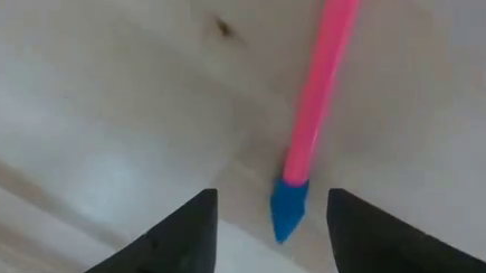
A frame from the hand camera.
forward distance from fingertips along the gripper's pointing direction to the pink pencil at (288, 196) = 1.2cm.
